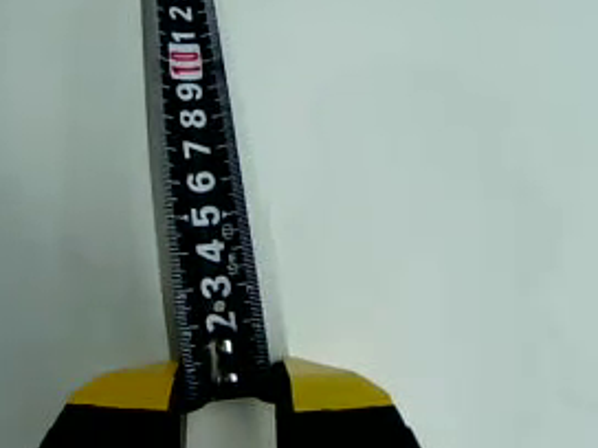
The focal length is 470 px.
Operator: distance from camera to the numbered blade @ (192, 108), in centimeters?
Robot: The camera is 13.1 centimeters from the numbered blade @ (192, 108).
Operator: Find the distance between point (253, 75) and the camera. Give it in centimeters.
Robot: Maybe 14.9 centimeters.
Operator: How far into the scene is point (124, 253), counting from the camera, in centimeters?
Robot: The depth is 13.3 centimeters.
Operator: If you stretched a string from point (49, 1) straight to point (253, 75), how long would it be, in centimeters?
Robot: 8.6 centimeters or so.
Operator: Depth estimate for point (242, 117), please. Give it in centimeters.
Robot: I'd estimate 14.6 centimeters.
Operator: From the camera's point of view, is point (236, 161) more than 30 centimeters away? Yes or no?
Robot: no
